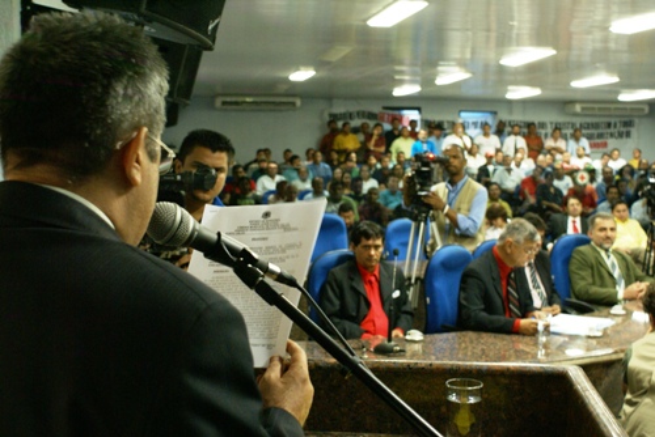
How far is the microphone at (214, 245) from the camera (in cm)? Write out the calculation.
Opposite edges: (156, 204), (295, 288)
Real span across the view ≈ 19.9 cm
Span in pixels = √((295 - 156)² + (288 - 204)²) = 162 px
Focal length ≈ 820 px
Distance from the camera = focal length × real span / span in pixels = 820 × 19.9 / 162 = 100.7 cm
